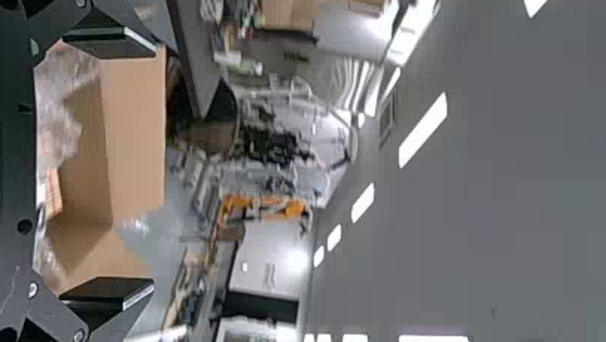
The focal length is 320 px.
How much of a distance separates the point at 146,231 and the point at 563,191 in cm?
321.8

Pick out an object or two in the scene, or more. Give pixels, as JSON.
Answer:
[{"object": "cardboard box", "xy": [133, 140]}]

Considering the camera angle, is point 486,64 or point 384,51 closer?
point 486,64

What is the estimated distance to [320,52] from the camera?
14.525 feet

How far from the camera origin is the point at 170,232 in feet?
12.026

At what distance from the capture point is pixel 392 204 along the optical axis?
472.5cm

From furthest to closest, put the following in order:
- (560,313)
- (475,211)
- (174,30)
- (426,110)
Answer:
(426,110) → (475,211) → (560,313) → (174,30)

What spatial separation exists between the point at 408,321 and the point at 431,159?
1.838 metres

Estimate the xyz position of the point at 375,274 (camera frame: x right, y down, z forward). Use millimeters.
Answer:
(1108, 1575, 4884)

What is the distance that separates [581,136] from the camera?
1830 mm

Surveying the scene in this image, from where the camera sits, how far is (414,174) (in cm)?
415.1

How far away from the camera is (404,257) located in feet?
13.074

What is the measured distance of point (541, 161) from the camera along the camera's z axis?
2.093 meters

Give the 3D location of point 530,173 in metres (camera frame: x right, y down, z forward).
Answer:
(1.562, 0.016, 2.170)

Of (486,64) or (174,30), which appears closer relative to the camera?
(174,30)

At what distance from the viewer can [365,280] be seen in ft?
17.381

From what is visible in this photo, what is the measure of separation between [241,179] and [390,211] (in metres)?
2.463

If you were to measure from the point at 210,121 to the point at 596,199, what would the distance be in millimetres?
2147
